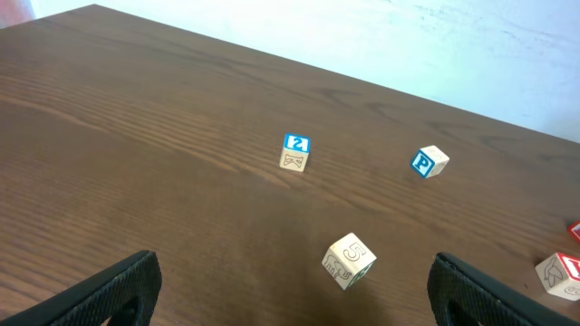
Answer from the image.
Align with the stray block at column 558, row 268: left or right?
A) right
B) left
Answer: A
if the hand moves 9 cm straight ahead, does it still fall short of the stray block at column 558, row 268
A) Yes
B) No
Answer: A
